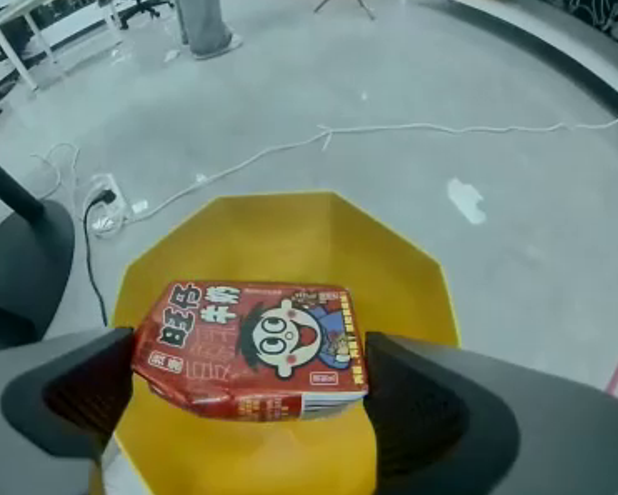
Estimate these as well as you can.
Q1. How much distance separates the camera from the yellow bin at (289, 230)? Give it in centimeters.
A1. 22.1 cm

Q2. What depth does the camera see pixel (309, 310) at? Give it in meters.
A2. 0.115 m

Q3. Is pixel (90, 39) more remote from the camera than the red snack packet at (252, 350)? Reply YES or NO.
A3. YES

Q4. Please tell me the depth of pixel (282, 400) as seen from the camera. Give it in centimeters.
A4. 9.4 cm

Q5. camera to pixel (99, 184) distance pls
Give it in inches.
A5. 21.6 in

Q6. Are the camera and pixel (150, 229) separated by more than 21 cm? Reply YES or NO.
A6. YES

